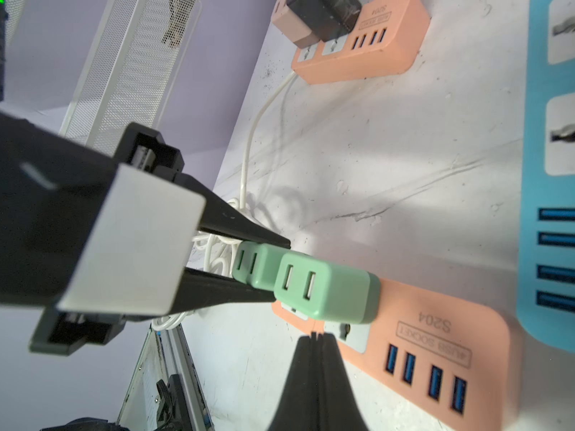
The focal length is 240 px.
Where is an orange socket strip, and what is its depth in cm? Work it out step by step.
Location: (456, 336)
Edges: (413, 402), (475, 304)
Span in the image = sqrt((475 - 413)**2 + (402 - 304)**2) = 116 px
Physical span ~ 5.3 cm
Depth = focal length * physical span / span in the image = 240 * 5.3 / 116 = 11.0 cm
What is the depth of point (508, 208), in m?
0.13
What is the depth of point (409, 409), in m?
0.14
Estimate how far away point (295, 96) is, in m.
0.34
